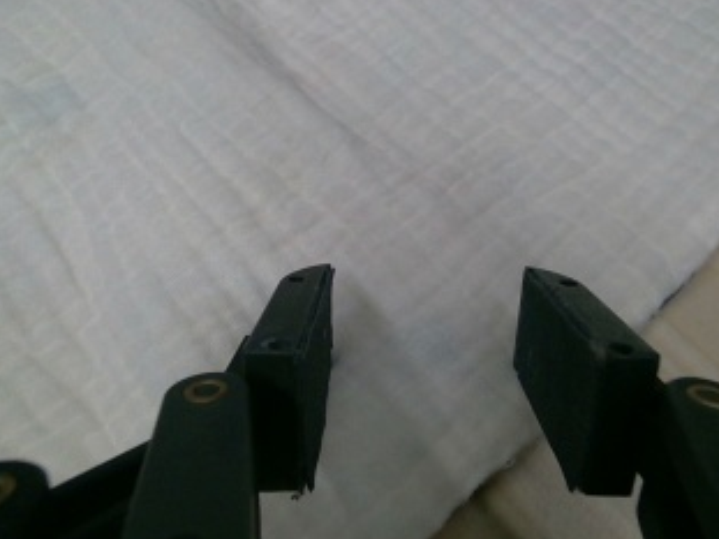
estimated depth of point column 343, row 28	15 centimeters
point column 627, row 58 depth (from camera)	14 centimeters
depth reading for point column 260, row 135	14 centimeters
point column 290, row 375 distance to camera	7 centimeters
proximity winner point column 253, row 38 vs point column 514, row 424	Point column 514, row 424
